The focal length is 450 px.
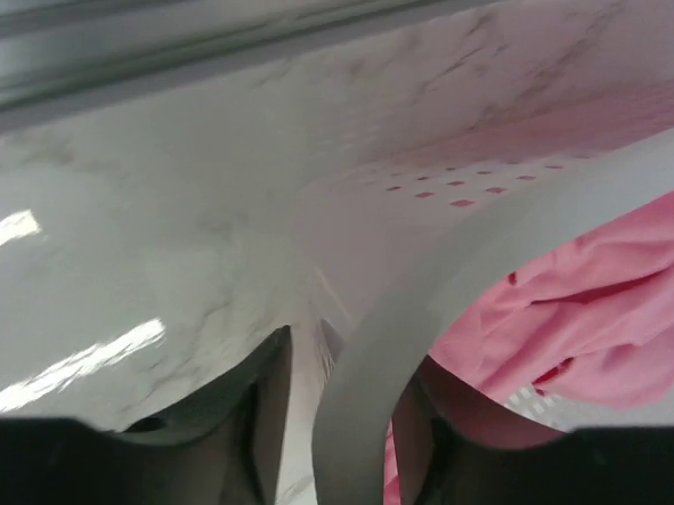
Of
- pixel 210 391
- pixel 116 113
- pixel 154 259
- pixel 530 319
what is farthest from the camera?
pixel 530 319

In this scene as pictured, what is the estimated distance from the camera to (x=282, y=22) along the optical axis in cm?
13.2

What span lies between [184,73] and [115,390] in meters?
0.12

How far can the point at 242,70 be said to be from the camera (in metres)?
0.13

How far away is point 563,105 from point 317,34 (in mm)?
152

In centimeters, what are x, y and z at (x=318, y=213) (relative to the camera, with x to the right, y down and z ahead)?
(-0.6, -1.3, 15.3)

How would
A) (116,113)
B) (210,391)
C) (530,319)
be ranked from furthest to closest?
1. (530,319)
2. (116,113)
3. (210,391)

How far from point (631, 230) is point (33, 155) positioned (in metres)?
0.23

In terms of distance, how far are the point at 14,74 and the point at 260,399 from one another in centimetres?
9.9

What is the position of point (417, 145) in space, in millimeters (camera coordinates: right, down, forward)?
(34, -45, 187)

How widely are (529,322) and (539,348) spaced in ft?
0.05

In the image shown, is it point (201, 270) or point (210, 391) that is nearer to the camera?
point (210, 391)

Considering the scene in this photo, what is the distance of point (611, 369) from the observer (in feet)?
0.85

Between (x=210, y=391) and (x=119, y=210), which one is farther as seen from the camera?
(x=119, y=210)

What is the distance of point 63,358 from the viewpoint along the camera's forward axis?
155 millimetres

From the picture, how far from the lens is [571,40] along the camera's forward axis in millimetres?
205

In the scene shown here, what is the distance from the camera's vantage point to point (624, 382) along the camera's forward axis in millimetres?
265

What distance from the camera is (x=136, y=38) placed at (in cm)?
11.6

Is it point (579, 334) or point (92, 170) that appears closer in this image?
point (92, 170)

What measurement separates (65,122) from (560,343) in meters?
0.23

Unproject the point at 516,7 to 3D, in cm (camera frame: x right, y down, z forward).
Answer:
(7.2, -9.8, 17.6)

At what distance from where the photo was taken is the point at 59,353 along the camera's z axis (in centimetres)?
15.3

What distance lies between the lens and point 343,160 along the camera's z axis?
0.17 m
